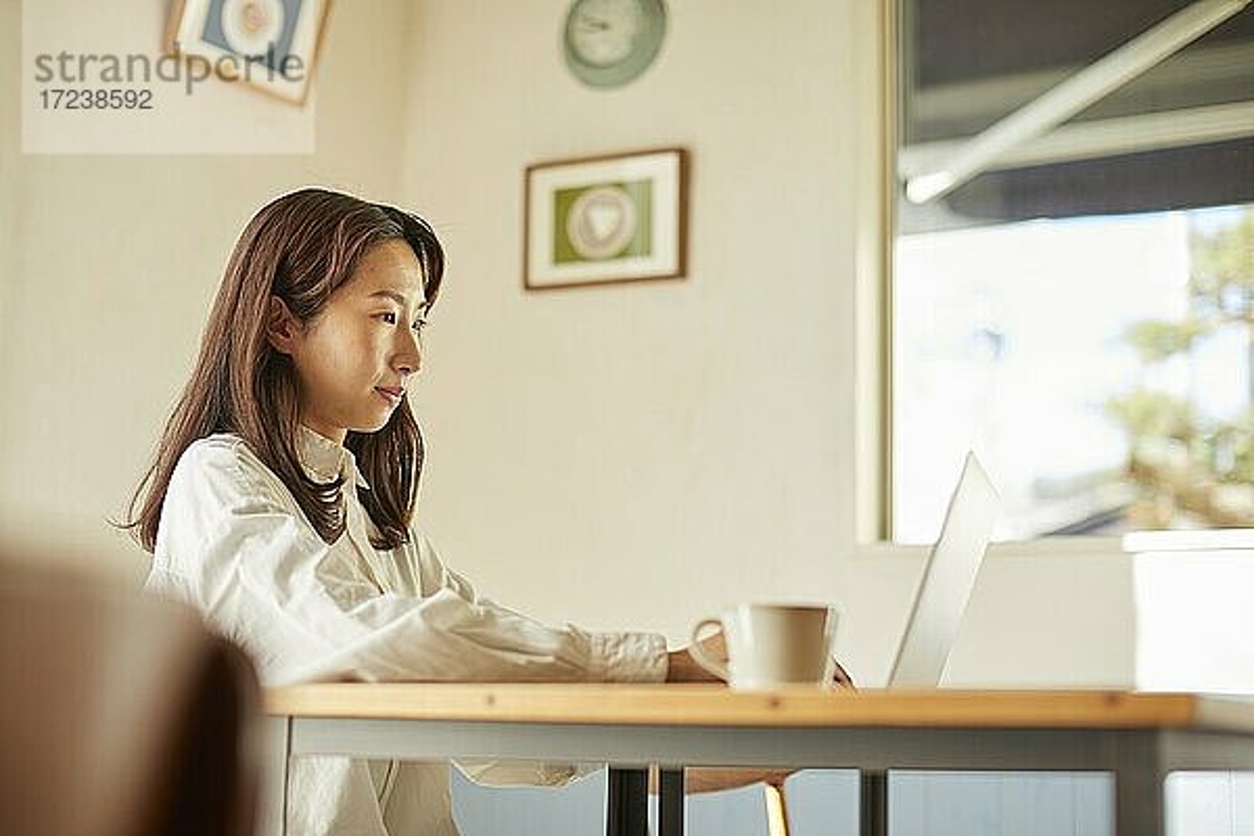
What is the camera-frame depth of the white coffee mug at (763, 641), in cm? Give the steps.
Opposite edges: (687, 646), (834, 646)
True size across the view ≈ 10.2 cm
Size in the image = 834 − 687 = 147 px
Focal length ≈ 1990 px
Depth = focal length × true size / size in the image = 1990 × 10.2 / 147 = 138.1 cm
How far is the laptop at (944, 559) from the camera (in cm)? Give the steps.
Opposite edges: (981, 462), (900, 688)
True size across the view ≈ 20.2 cm
Size in the image = √((981 − 900)² + (688 − 462)²) = 240 px
Depth = focal length × true size / size in the image = 1990 × 20.2 / 240 = 167.5 cm
